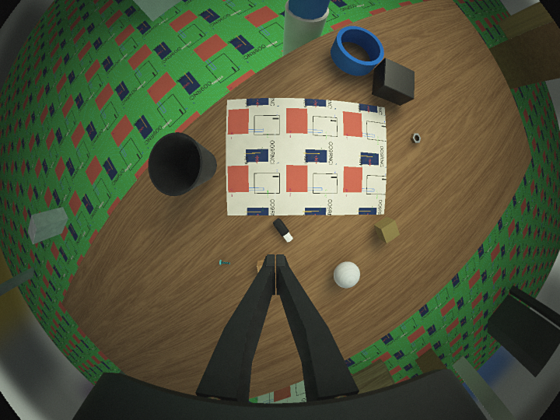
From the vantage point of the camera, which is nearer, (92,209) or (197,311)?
(197,311)

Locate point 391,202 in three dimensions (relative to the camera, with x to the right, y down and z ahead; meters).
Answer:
(0.218, -0.014, 0.366)

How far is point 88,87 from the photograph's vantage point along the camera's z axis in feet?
2.77

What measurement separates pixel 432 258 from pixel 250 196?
0.44 m

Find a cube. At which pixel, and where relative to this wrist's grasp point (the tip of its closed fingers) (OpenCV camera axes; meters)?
(386, 229), offset (0.198, -0.011, 0.179)

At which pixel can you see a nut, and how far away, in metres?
[417, 138], 0.339 metres

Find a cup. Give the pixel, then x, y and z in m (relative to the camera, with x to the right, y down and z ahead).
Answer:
[180,164], at (-0.170, -0.077, 0.319)

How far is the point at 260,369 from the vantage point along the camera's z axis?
443mm

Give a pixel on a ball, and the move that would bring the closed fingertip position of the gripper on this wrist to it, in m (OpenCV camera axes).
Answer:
(346, 274), offset (0.121, 0.067, 0.178)

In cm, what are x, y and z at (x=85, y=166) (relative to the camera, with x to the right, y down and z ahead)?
(-132.5, -30.0, 95.2)

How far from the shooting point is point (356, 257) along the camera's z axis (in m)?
0.38

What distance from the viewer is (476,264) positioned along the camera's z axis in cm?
113.5

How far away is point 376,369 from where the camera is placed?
118.8 centimetres

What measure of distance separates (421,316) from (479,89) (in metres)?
1.56

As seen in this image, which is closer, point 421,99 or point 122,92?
point 421,99

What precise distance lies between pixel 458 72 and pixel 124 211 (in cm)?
87.5

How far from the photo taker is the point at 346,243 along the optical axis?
1.242 ft

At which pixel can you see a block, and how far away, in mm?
[393, 82], 275 mm

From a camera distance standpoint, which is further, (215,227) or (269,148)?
(215,227)

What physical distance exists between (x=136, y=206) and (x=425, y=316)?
73.24 inches

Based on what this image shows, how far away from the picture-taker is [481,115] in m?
0.33

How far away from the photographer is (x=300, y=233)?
1.225 ft

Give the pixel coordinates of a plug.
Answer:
[282,229]
